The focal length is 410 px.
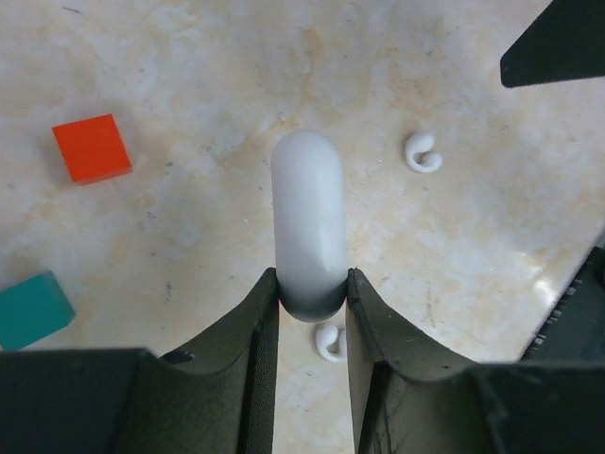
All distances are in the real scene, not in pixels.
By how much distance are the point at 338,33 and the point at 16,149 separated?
0.186 m

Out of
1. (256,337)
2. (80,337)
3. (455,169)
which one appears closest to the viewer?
(256,337)

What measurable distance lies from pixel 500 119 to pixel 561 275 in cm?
14.1

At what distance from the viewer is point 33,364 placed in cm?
3.3

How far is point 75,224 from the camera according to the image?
7.88 inches

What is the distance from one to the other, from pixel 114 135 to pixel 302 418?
0.615 feet

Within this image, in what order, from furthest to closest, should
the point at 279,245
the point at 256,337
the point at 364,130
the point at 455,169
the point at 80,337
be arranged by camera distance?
the point at 455,169 > the point at 364,130 > the point at 80,337 > the point at 279,245 > the point at 256,337

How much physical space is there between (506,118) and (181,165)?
0.791 feet

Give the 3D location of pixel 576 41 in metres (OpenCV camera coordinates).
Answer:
(0.104, -0.071, 0.151)

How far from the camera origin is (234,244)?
0.752 ft

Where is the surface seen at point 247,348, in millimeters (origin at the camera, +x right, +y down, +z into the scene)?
(-11, 23, 79)

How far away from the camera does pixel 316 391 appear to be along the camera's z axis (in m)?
0.248

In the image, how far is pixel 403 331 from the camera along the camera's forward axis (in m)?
0.090

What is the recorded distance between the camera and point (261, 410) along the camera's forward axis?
80 millimetres

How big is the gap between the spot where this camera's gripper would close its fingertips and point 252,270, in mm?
90

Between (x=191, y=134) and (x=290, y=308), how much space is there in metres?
0.126

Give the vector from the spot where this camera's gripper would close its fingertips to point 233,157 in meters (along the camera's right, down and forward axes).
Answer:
(-0.043, -0.058, 0.079)

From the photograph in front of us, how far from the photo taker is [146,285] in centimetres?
21.2

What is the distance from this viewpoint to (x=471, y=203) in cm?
29.3

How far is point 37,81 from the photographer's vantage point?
19.3 centimetres

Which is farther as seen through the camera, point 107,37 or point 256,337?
point 107,37

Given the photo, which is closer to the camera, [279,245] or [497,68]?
[279,245]

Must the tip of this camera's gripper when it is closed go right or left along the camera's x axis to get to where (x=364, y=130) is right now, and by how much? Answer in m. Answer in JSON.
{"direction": "right", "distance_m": 0.035}

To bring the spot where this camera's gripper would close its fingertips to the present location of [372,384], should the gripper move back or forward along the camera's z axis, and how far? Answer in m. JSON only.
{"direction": "back", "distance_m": 0.069}

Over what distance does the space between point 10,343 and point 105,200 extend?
7.4cm

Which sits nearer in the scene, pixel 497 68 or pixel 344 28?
pixel 344 28

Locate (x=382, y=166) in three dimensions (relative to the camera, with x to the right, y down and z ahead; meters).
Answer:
(0.052, -0.039, 0.264)
